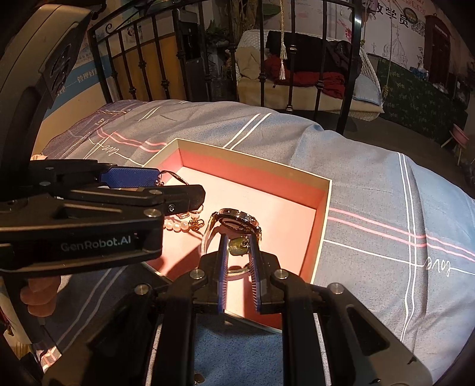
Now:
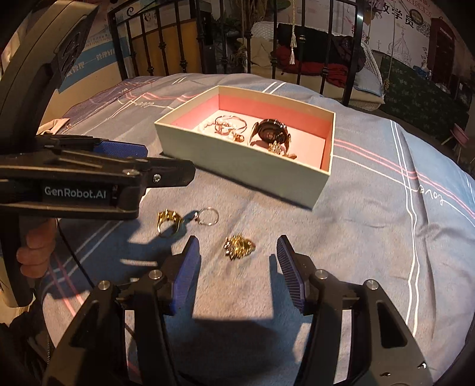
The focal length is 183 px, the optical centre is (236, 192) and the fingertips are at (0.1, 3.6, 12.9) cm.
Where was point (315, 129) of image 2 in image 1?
[303, 198]
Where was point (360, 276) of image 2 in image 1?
out of view
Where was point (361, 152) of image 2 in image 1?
[361, 224]
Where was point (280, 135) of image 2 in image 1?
[247, 230]
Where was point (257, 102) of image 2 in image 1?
[227, 162]
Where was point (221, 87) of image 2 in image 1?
[181, 139]
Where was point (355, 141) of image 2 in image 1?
[356, 203]
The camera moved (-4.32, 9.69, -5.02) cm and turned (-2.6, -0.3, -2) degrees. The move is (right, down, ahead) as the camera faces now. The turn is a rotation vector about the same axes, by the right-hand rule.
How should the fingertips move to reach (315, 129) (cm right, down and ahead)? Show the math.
Same point in image 1: (303, 198)
Lens distortion: too large to triangulate
Depth by eye ≈ 25.1 cm
Right of the camera ≈ 12.1 cm
Down from the camera ≈ -9.5 cm
From the fingertips = (right, down, depth) - fingertips = (12.1, -9.5, 25.1) - (0.1, 3.6, 12.9) = (12.0, -13.1, 12.2) cm
Is that point where the fingertips would close? no
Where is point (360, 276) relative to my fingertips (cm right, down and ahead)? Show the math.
Same point in image 1: out of view, so can't triangulate
Depth by eye ≈ 11.4 cm
Right of the camera ≈ 10.3 cm
Down from the camera ≈ 7.0 cm
From the fingertips = (right, down, depth) - fingertips = (10.3, 7.0, 11.4) - (0.1, 3.6, 12.9) = (10.2, 3.4, -1.5) cm
Is that point where the fingertips would close? no
